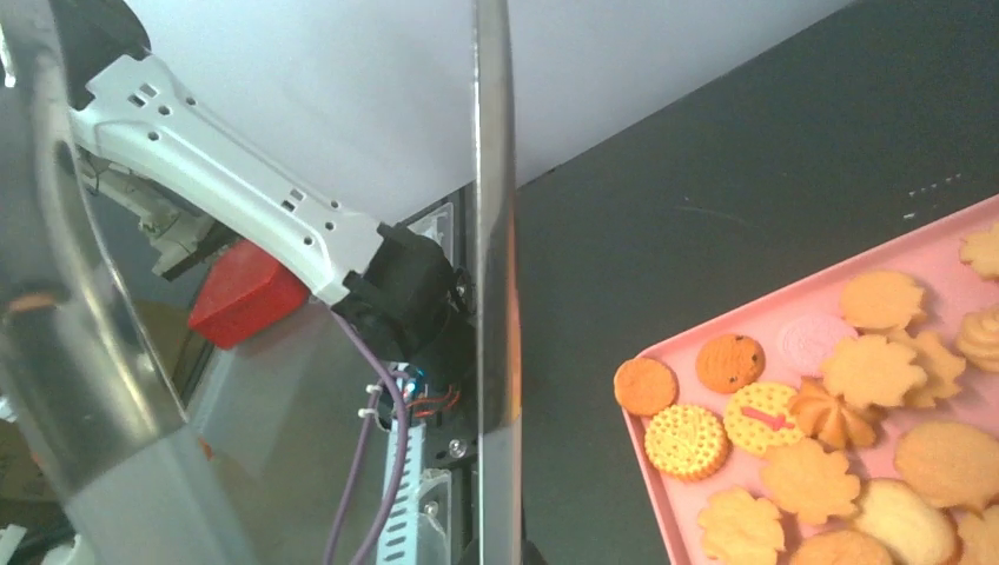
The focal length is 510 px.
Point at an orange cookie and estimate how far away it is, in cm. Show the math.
Position in the image: (729, 358)
Edge pixels: (698, 377), (762, 346)
Size in pixels = √((762 − 698)² + (377 − 346)²) = 71 px
Actual size ≈ 4.4 cm
Depth = focal length × actual size / size in pixels = 510 × 4.4 / 71 = 31.6 cm
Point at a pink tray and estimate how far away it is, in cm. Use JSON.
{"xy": [920, 253], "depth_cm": 31.0}
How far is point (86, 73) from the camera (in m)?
0.30
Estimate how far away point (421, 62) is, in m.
0.59
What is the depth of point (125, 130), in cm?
30.2
